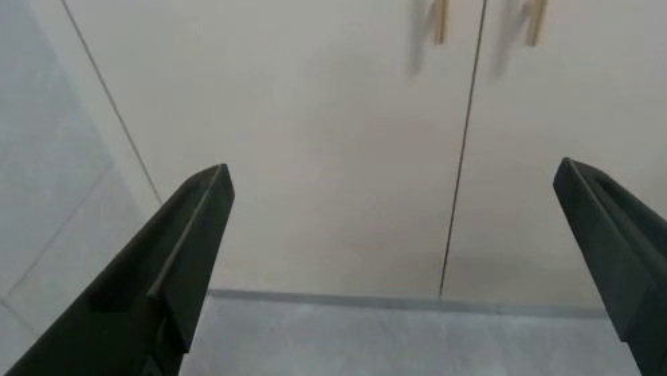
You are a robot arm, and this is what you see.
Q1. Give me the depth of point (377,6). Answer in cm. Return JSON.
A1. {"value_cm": 37.1}

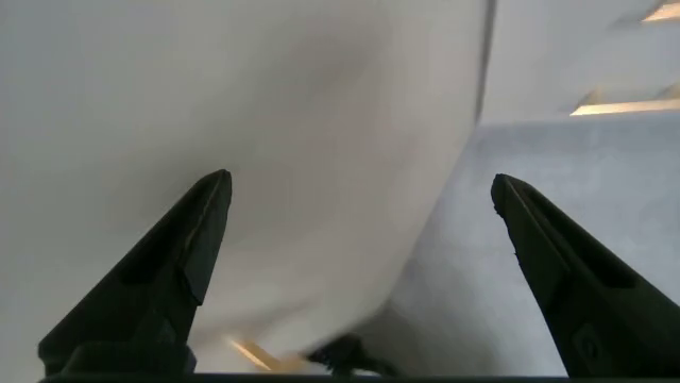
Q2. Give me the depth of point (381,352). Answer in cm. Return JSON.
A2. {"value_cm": 73.0}

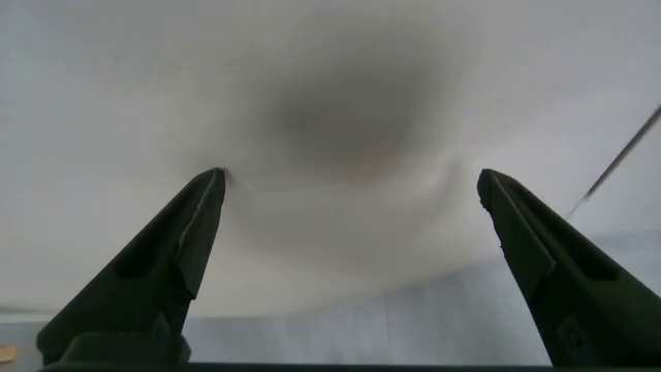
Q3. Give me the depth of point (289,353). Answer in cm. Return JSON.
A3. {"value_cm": 67.3}

